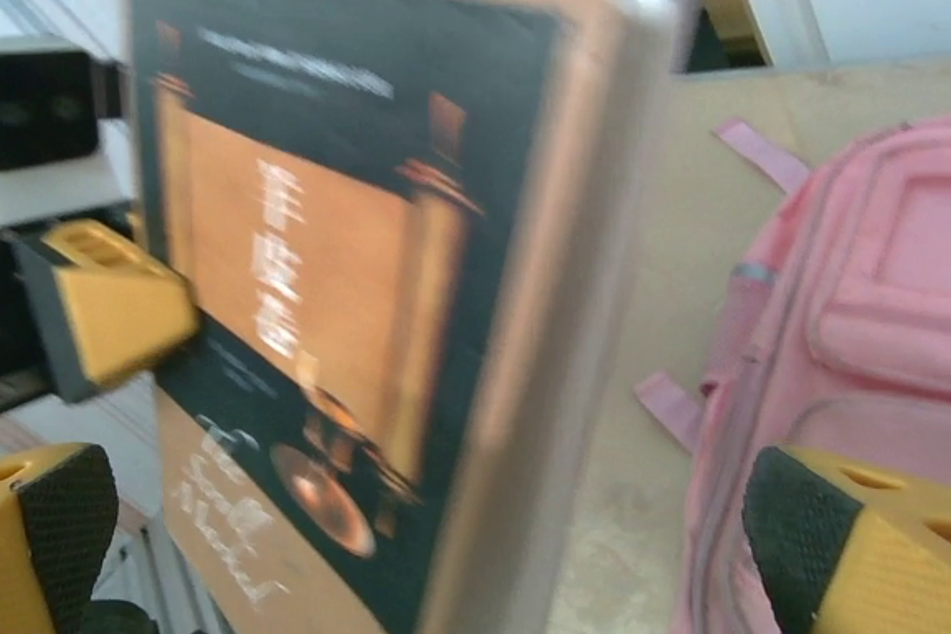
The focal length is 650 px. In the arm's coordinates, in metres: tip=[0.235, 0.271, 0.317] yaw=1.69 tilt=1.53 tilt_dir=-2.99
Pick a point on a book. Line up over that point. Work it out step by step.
Book: at (392, 136)
Going straight down, the gripper lands: below the image
Error right in the image ≈ 0.017 m
Error up in the image ≈ 0.037 m
Image right, in the arm's axes = (cos(yaw), sin(yaw)) = (cos(1.69), sin(1.69)) = (-0.119, 0.993)
Image up, in the arm's axes = (-sin(yaw), cos(yaw)) = (-0.993, -0.119)
Move = error right × image right + error up × image up = 0.017 × (-0.119, 0.993) + 0.037 × (-0.993, -0.119) = (-0.039, 0.012) m
New position = tip + move = (0.235, 0.271) + (-0.039, 0.012) = (0.196, 0.283) m
Distance to move = √((-0.039)² + 0.012²) = 0.041 m
Already lined up (within 0.02 m)? 0.041 ≥ 0.02, so no
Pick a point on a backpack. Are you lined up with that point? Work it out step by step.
Backpack: at (832, 350)
Going straight down, the gripper lands: below the image
Error right in the image ≈ 0.092 m
Error up in the image ≈ 0.197 m
Image right, in the arm's axes = (cos(yaw), sin(yaw)) = (cos(1.69), sin(1.69)) = (-0.119, 0.993)
Image up, in the arm's axes = (-sin(yaw), cos(yaw)) = (-0.993, -0.119)
Move = error right × image right + error up × image up = 0.092 × (-0.119, 0.993) + 0.197 × (-0.993, -0.119) = (-0.207, 0.068) m
New position = tip + move = (0.235, 0.271) + (-0.207, 0.068) = (0.028, 0.339) m
Distance to move = √((-0.207)² + 0.068²) = 0.218 m
Lined up (within 0.02 m)? 0.218 ≥ 0.02, so no
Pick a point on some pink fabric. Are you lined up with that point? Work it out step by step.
Pink fabric: at (661, 393)
Going straight down, the gripper lands: below the image
Error right in the image ≈ -0.005 m
Error up in the image ≈ 0.280 m
Image right, in the arm's axes = (cos(yaw), sin(yaw)) = (cos(1.69), sin(1.69)) = (-0.119, 0.993)
Image up, in the arm's axes = (-sin(yaw), cos(yaw)) = (-0.993, -0.119)
Move = error right × image right + error up × image up = -0.005 × (-0.119, 0.993) + 0.280 × (-0.993, -0.119) = (-0.277, -0.038) m
New position = tip + move = (0.235, 0.271) + (-0.277, -0.038) = (-0.042, 0.233) m
Distance to move = √((-0.277)² + (-0.038)²) = 0.280 m
Lined up (within 0.02 m)? 0.280 ≥ 0.02, so no
